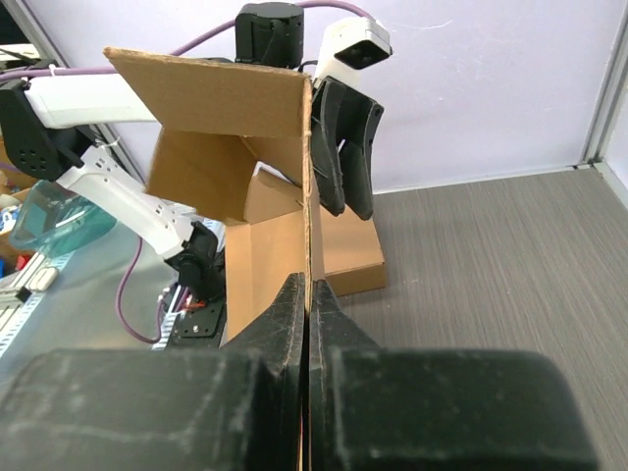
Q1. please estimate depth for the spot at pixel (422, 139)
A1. 31.9in.

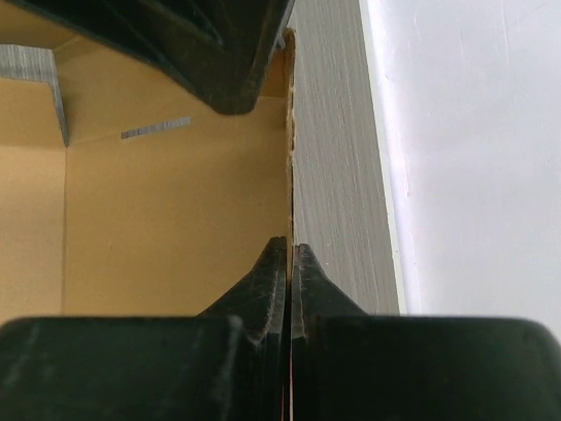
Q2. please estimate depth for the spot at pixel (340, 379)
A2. 1.3in.

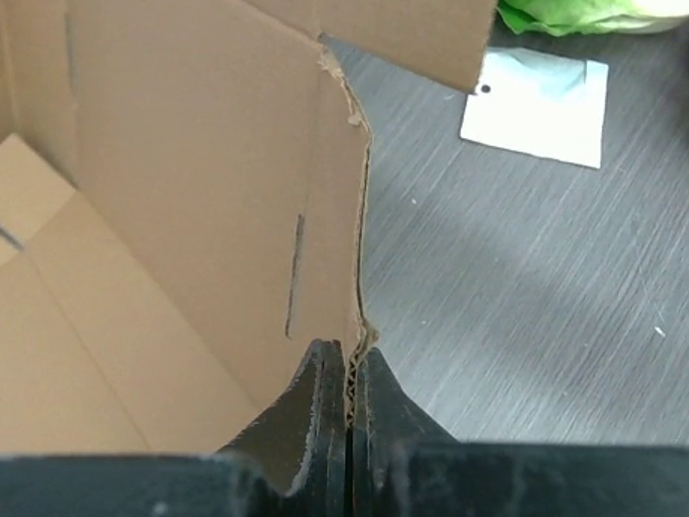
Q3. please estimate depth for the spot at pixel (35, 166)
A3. 15.8in.

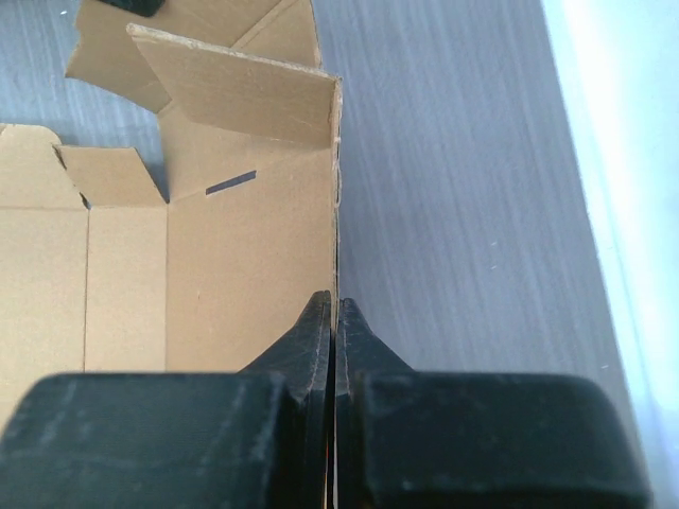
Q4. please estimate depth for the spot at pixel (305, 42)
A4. 6.5in.

